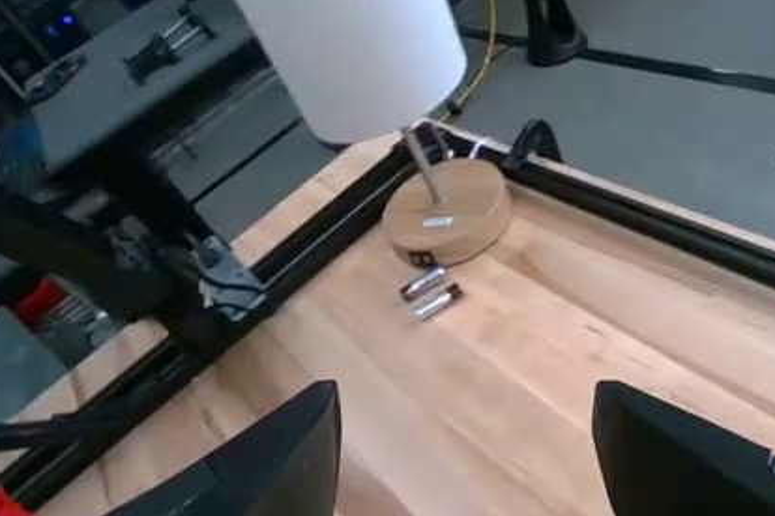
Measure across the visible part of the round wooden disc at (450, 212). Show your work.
Real span ≈ 13.2 cm
Endpoints: (391, 242), (505, 185)
Span in pixels = sqrt((505 - 391)^2 + (242 - 185)^2) = 127 px
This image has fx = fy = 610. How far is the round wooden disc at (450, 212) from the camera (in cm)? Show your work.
Distance from the camera = focal length * real span / span in pixels = 610 * 13.2 / 127 = 63.4 cm
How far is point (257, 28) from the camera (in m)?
0.472
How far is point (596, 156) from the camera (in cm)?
201.9
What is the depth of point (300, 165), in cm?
278.3
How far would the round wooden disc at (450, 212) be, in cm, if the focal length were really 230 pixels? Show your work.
Distance from the camera = focal length * real span / span in pixels = 230 * 13.2 / 127 = 23.9 cm
